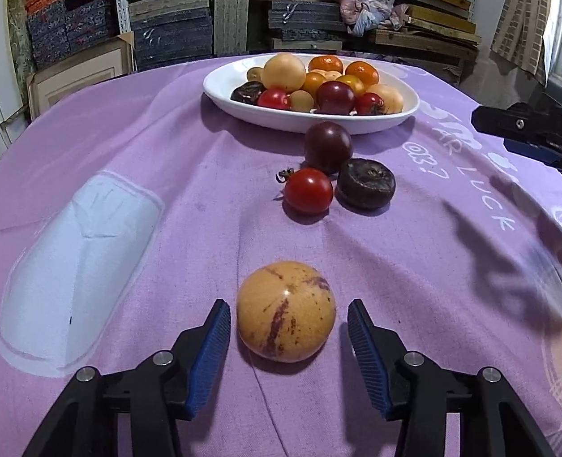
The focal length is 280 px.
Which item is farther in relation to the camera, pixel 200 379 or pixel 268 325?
pixel 268 325

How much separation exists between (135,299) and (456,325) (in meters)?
0.174

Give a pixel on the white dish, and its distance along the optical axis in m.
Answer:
(311, 121), 0.210 m

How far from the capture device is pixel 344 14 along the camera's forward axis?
1.011m

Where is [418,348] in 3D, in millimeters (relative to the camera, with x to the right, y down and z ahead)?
(68, 60, 116)

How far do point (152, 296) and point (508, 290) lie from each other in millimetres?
227

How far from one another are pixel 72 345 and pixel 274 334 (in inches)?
4.70

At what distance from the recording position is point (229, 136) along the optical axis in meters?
0.243

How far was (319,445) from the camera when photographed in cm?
8.8

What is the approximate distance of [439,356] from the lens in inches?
4.35

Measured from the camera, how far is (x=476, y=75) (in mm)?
1211

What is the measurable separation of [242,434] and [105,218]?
17.1 centimetres

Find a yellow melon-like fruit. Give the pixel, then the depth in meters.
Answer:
(286, 318), 0.098 meters

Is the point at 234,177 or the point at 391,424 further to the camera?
the point at 234,177

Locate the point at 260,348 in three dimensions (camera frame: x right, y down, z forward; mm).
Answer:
(-8, 46, 100)

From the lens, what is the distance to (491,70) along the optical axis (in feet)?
3.552

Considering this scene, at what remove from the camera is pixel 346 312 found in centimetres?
13.3

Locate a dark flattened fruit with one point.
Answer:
[366,183]

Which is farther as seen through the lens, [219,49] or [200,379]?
[219,49]

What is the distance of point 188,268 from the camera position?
0.151 m

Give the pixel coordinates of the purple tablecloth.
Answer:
(199, 208)
